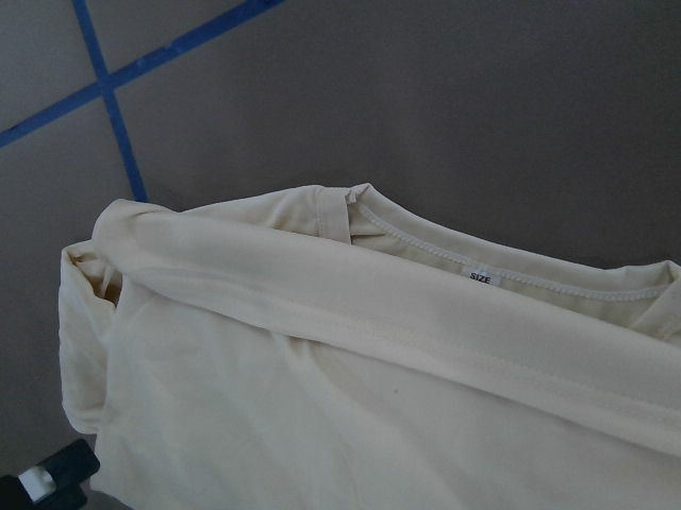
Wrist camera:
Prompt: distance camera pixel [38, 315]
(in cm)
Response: It's 36.6 centimeters away.

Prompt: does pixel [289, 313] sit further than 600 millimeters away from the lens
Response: No.

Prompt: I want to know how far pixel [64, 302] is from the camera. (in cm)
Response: 33.4 centimeters or so.

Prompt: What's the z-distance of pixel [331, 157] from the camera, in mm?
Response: It's about 273 millimeters away.

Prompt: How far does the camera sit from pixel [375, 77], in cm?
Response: That's 25.8 centimeters.

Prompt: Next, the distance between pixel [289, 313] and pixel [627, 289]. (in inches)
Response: They're about 6.7 inches apart.

